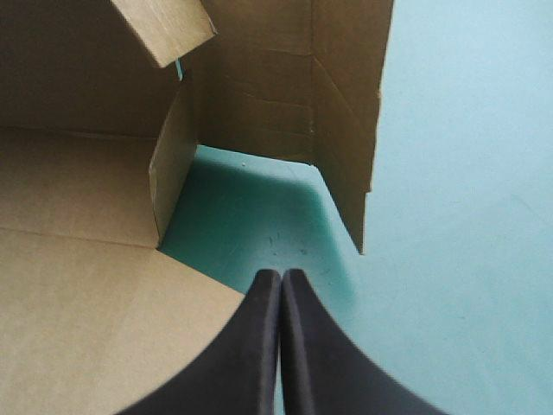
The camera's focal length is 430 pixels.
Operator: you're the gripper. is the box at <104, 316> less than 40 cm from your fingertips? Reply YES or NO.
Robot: YES
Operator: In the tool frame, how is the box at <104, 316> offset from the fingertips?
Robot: 11.0 cm left; 10.0 cm down; 12.4 cm forward
